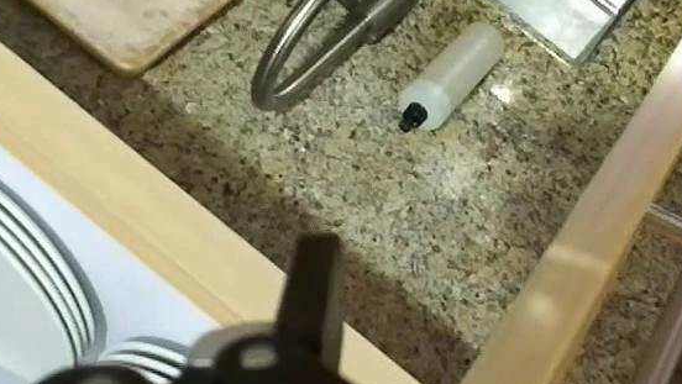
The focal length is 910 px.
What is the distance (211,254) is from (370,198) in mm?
437

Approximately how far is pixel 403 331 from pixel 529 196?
0.887 ft

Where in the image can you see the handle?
(676, 319)

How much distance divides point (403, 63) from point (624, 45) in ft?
0.959

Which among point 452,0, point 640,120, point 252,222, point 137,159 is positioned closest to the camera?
point 640,120

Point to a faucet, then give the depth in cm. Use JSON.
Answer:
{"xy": [386, 8], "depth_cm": 118.3}

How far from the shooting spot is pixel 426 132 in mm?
1161

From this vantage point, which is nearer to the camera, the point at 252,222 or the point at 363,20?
the point at 252,222

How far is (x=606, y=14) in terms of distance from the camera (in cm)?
122.2

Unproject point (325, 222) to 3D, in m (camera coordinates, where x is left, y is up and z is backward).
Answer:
(0.016, -0.036, -1.053)

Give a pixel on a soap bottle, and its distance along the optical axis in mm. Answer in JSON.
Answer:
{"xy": [458, 72], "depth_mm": 1113}

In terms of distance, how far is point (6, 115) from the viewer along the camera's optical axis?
683mm

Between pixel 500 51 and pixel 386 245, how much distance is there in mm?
317

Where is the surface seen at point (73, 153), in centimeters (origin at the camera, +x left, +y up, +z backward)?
(19.4, 2.8, -68.2)

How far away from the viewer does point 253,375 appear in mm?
112

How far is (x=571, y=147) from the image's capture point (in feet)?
4.002

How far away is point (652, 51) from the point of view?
41.60 inches

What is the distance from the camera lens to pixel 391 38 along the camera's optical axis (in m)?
1.221

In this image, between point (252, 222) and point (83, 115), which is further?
point (252, 222)

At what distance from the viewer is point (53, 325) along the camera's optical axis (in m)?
0.701
